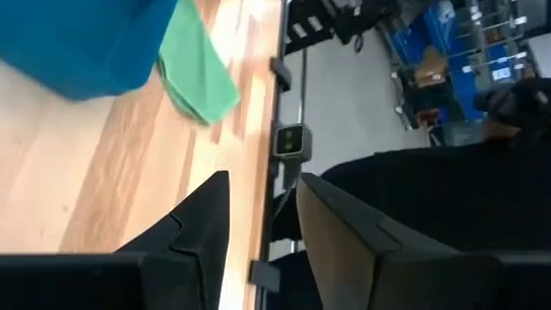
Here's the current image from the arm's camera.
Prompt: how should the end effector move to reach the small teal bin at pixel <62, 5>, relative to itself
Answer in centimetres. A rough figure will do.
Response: left 15, then up 6, then forward 18

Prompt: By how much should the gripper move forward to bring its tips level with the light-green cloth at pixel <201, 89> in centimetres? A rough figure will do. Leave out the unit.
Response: 27

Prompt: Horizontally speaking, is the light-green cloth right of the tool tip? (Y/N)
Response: N

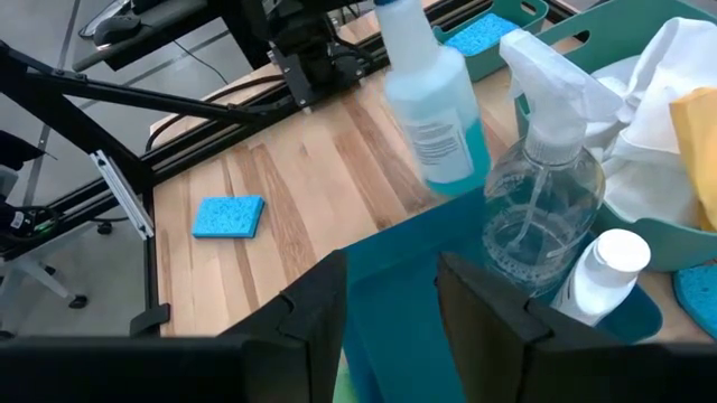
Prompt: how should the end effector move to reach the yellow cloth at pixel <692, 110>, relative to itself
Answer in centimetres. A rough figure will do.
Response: right 27, then up 2, then forward 21

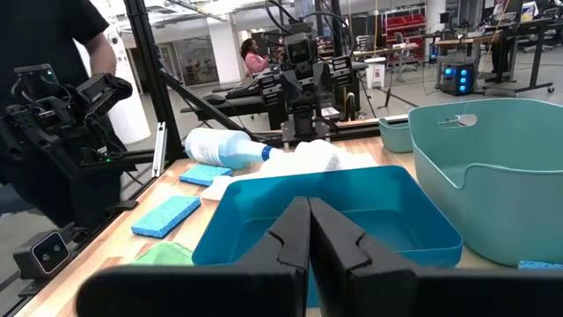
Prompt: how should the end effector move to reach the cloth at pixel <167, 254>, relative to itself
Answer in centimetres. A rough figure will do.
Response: left 16, then down 20, then forward 22

